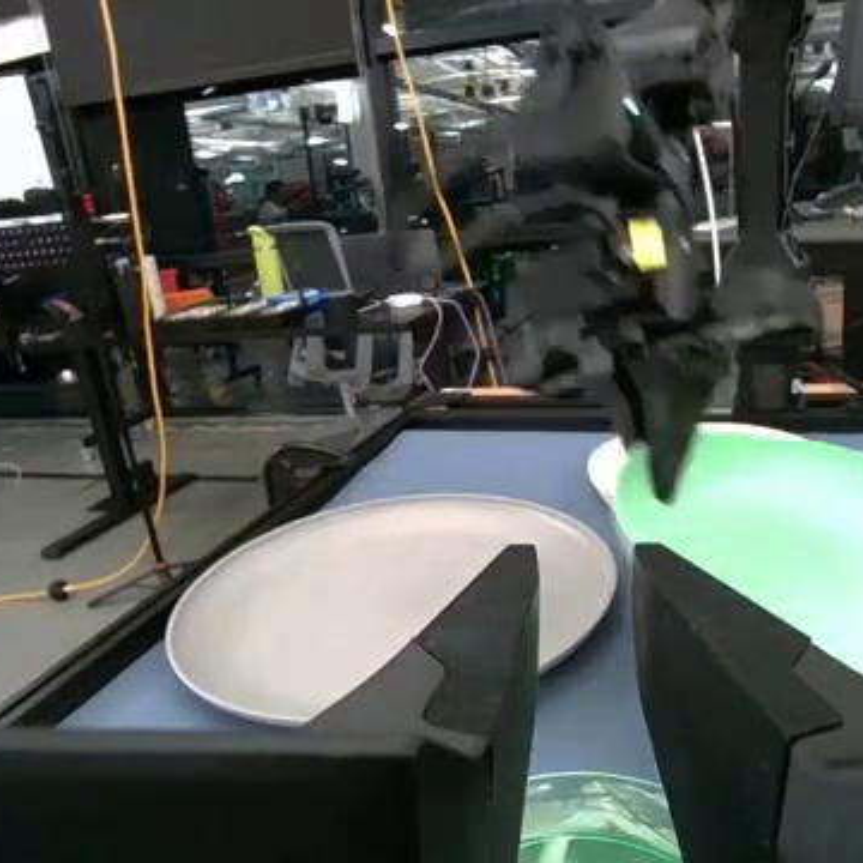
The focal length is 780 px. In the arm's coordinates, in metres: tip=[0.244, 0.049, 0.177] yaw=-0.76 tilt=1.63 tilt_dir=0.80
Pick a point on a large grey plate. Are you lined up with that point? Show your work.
Large grey plate: at (305, 610)
Where the gripper would land, going straight down: below the picture
Gap right in the picture ≈ -0.144 m
Gap up in the picture ≈ 0.317 m
Picture right, in the arm's axes = (cos(yaw), sin(yaw)) = (cos(-0.76), sin(-0.76)) = (0.725, -0.689)
Picture up, in the arm's axes = (-sin(yaw), cos(yaw)) = (0.689, 0.725)
Move = gap right * picture right + gap up * picture up = -0.144 * (0.725, -0.689) + 0.317 * (0.689, 0.725) = (0.114, 0.329) m
New position = tip + move = (0.244, 0.049) + (0.114, 0.329) = (0.358, 0.378) m
Length of the move = sqrt(0.114^2 + 0.329^2) = 0.348 m
Lined up (within 0.02 m)? 0.348 >= 0.02, so no
